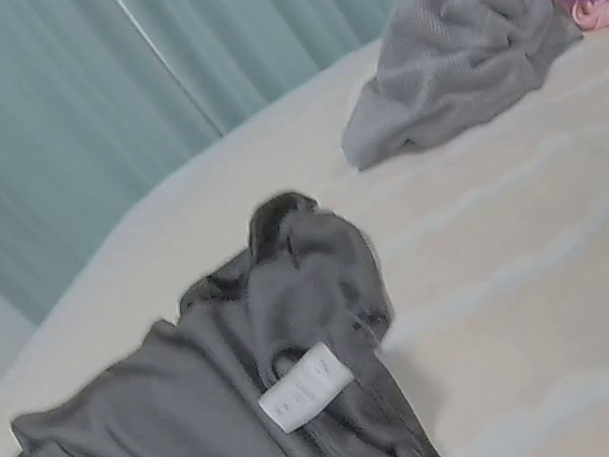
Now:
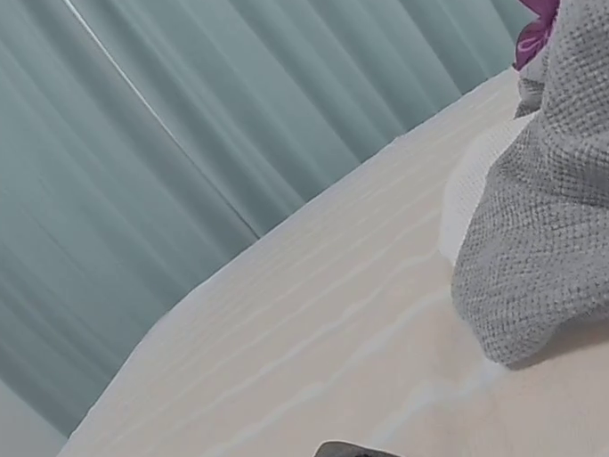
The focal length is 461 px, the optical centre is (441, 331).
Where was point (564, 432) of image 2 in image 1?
[370, 186]
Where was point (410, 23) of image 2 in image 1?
out of view
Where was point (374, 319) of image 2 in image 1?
[307, 165]
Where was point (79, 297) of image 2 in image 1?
[51, 188]
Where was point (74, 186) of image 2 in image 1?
[51, 84]
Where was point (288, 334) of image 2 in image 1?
[255, 182]
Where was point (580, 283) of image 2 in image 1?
[381, 129]
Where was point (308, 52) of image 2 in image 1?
out of view
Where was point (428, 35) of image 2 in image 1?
out of view
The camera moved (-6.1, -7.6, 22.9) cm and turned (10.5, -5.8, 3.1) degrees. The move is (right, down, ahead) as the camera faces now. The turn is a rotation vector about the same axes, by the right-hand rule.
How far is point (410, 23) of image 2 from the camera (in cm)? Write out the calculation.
In image 1: out of view, so can't triangulate
Depth ~ 111.7 cm
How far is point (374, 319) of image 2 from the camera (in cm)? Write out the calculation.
In image 1: (307, 165)
Lens distortion: too large to triangulate
Depth ~ 28.8 cm
